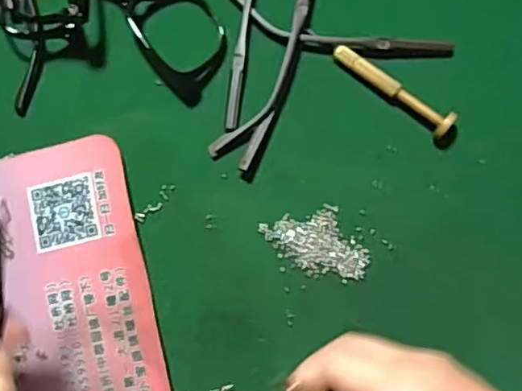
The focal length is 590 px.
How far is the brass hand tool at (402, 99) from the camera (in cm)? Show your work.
Edges: (340, 45), (449, 132)
Physical span across the view: about 7.7 cm
Span in the image = sqrt((449 - 340)^2 + (132 - 45)^2) = 139 px
Distance = focal length * physical span / span in the image = 590 * 7.7 / 139 = 32.7 cm
